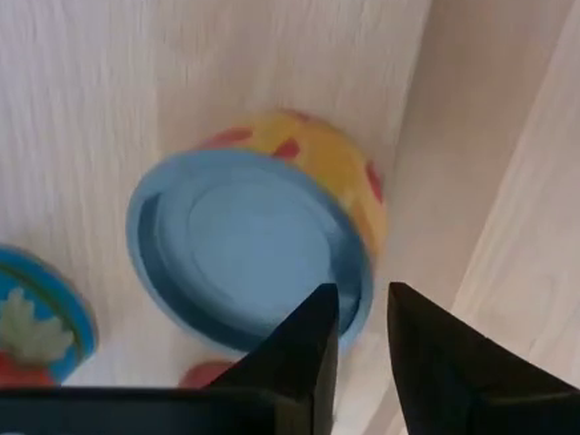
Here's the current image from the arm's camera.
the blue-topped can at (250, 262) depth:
5 inches
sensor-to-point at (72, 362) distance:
7 inches
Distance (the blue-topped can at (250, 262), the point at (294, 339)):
2 inches
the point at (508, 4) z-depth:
5 inches
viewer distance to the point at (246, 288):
5 inches
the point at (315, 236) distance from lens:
5 inches
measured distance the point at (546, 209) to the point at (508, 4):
3 inches
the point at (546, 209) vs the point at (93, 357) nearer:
the point at (546, 209)
